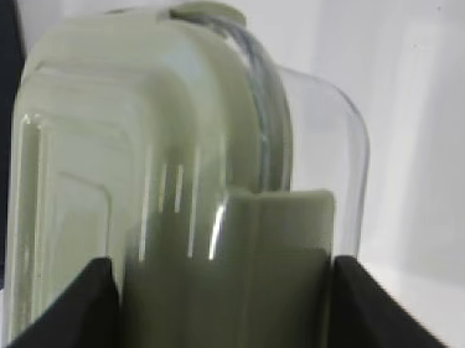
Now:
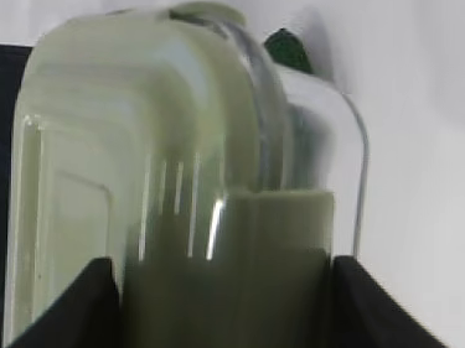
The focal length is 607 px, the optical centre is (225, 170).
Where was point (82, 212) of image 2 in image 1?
moved
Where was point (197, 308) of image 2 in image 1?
moved
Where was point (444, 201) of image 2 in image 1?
hidden
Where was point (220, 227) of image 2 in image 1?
moved
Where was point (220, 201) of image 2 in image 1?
moved
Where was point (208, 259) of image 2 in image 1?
moved
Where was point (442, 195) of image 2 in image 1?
hidden
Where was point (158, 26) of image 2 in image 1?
moved
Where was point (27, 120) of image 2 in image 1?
moved
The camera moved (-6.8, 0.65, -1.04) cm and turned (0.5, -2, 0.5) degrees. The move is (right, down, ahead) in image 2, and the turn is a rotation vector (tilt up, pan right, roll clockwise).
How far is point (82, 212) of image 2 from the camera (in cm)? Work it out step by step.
Match in image 1: it moved, so can't triangulate
Depth ~ 13.5 cm
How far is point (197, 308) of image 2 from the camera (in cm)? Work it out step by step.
Match in image 1: it moved, so can't triangulate
Depth ~ 10.3 cm
